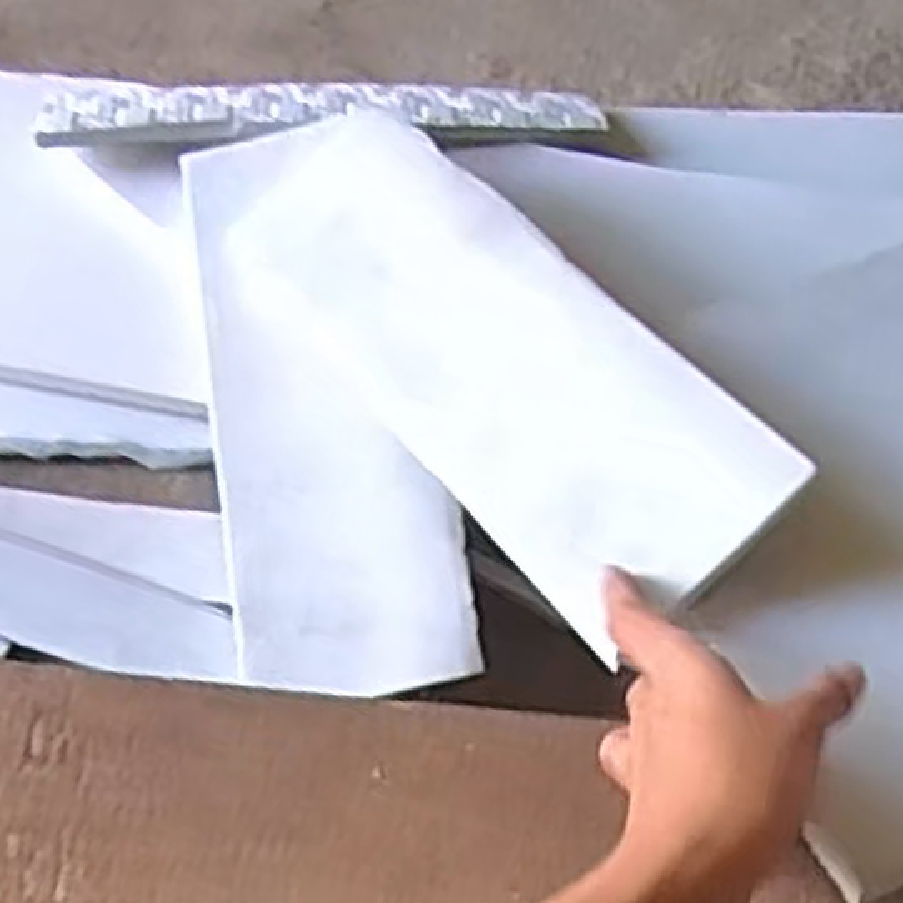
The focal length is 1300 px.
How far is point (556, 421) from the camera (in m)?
0.548
